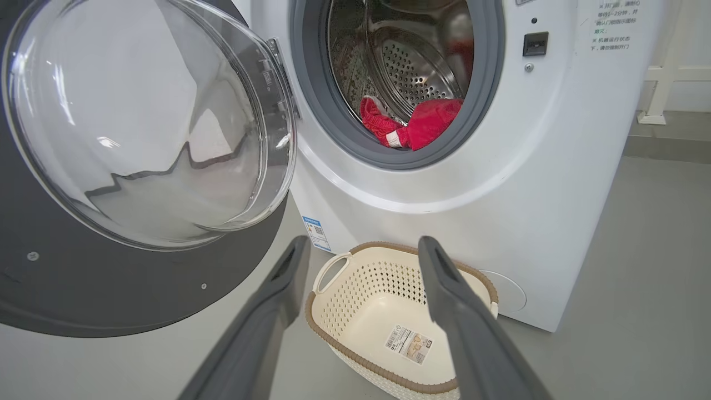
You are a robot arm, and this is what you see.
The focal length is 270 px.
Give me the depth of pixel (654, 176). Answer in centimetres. 75.9 cm
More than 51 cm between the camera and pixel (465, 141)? no
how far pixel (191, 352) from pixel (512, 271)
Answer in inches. 27.5 in
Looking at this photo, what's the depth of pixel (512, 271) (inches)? 17.1 in
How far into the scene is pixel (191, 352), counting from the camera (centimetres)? 62.9 cm
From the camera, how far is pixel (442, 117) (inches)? 17.5 in
